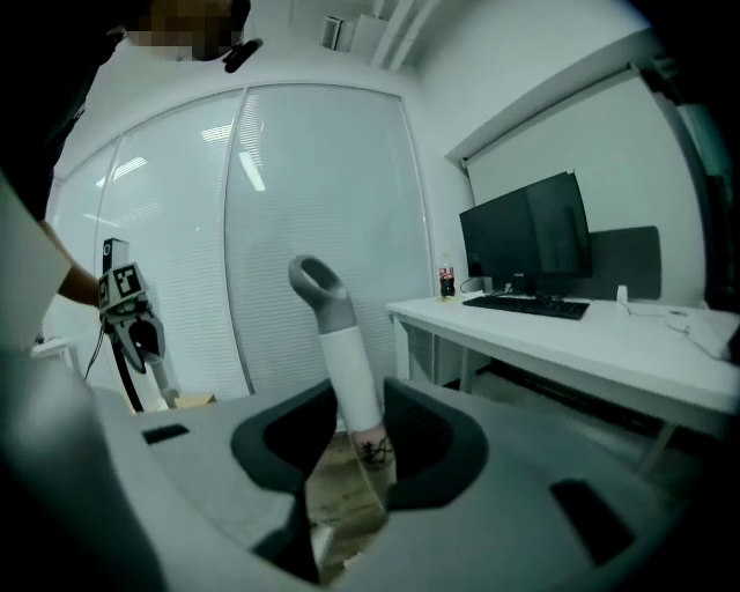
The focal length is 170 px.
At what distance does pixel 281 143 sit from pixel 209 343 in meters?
1.171

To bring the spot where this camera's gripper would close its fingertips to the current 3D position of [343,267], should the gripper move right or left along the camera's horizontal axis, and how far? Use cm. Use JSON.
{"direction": "left", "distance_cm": 9.3}

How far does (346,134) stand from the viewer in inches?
33.43

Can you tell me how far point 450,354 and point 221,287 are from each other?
1.422 metres

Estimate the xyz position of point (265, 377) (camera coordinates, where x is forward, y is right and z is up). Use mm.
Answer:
(815, -521, -437)

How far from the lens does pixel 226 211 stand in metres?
0.714

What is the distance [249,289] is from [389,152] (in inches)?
45.63

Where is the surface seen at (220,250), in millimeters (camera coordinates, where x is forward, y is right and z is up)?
(720, -715, 228)

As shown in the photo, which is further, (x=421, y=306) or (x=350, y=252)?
(x=350, y=252)

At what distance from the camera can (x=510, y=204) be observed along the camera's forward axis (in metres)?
0.557

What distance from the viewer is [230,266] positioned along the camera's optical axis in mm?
745

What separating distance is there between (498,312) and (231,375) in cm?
123.5

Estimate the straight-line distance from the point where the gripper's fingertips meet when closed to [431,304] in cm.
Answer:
75.4

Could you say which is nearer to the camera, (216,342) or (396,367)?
(216,342)

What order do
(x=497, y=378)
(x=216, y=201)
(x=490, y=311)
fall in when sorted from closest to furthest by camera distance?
(x=490, y=311), (x=216, y=201), (x=497, y=378)

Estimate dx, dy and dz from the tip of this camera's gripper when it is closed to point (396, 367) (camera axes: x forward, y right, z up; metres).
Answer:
(0.913, 0.208, -0.385)

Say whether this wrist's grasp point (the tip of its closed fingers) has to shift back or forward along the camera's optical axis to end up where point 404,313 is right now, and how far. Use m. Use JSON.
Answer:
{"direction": "forward", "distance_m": 0.648}

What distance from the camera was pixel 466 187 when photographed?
1.063 meters

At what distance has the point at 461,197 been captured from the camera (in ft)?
3.461

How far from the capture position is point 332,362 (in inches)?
3.27

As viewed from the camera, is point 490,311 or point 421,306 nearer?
point 490,311

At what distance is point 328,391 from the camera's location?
0.274 feet

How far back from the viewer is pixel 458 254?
1061mm

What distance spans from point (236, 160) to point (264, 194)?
1.007 feet

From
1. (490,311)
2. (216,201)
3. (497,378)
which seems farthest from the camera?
(497,378)

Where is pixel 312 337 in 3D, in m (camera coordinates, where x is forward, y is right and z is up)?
(0.876, -0.261, -0.214)

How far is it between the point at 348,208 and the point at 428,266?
581 millimetres
